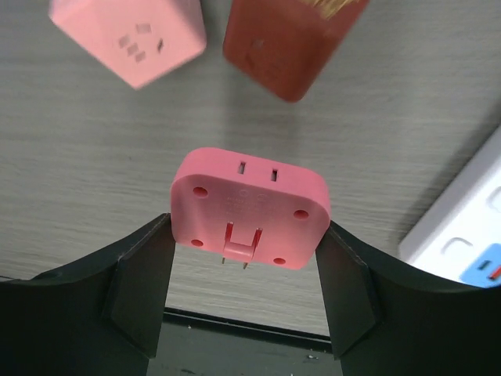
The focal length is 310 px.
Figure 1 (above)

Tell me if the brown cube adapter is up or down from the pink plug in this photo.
up

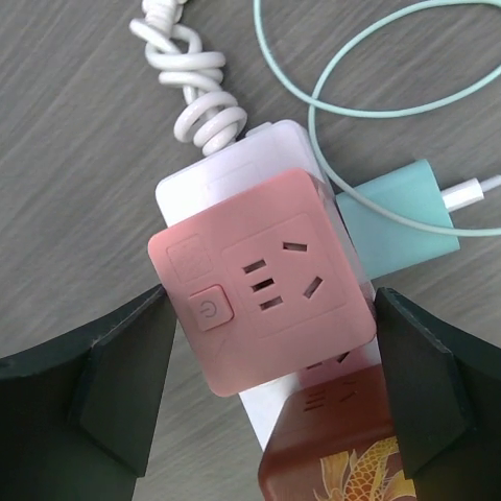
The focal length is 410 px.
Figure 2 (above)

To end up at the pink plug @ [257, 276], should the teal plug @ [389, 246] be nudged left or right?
left

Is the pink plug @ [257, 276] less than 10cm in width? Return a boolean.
True

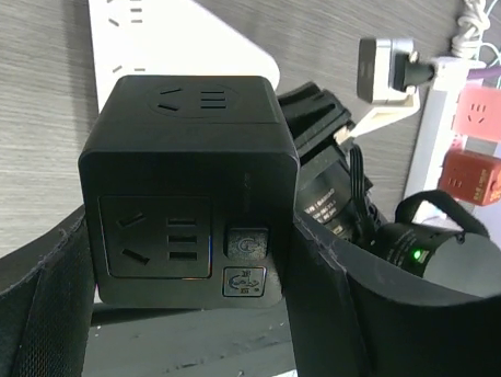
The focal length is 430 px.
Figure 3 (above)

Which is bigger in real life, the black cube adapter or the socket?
black cube adapter

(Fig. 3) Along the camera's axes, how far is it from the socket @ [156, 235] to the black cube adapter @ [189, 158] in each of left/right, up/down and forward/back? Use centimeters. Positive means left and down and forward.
[-1.0, -2.1, -1.1]

